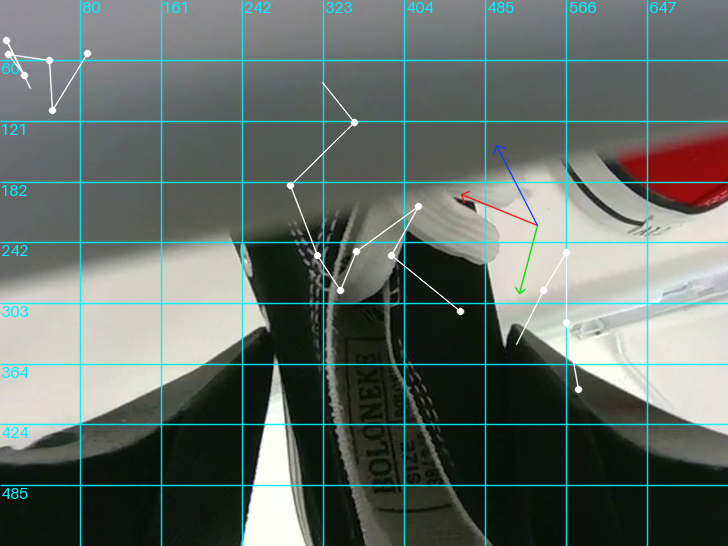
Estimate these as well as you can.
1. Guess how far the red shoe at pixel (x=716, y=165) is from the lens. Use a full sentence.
The red shoe at pixel (x=716, y=165) has a depth from the camera of 151 mm.
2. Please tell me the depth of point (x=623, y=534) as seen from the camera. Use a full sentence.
Along the camera's viewing axis, point (x=623, y=534) is 71 mm out.
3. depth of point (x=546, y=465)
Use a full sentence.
Point (x=546, y=465) is at a depth of 108 mm.
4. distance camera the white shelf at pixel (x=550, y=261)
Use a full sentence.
The camera sees the white shelf at pixel (x=550, y=261) at a depth of 181 mm.
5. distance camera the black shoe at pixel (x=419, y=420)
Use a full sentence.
The black shoe at pixel (x=419, y=420) sits 125 mm from the camera.
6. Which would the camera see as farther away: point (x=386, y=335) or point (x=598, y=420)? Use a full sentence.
Of point (x=386, y=335) and point (x=598, y=420), the camera is farther from point (x=386, y=335).
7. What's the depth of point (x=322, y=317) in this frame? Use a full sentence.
Point (x=322, y=317) has a depth from the camera of 120 mm.
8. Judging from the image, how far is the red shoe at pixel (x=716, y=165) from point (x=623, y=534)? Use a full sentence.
A straight line from the red shoe at pixel (x=716, y=165) to point (x=623, y=534) would be 125 mm long.
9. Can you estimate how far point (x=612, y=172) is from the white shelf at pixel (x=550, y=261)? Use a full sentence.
The estimated distance from point (x=612, y=172) to the white shelf at pixel (x=550, y=261) is 35 mm.
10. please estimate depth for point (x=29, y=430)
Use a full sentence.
Seen from the camera, point (x=29, y=430) lies at a depth of 154 mm.
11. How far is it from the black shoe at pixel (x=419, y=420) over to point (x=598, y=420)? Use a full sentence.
In the real scene, the black shoe at pixel (x=419, y=420) and point (x=598, y=420) are separated by 51 mm, point to point.
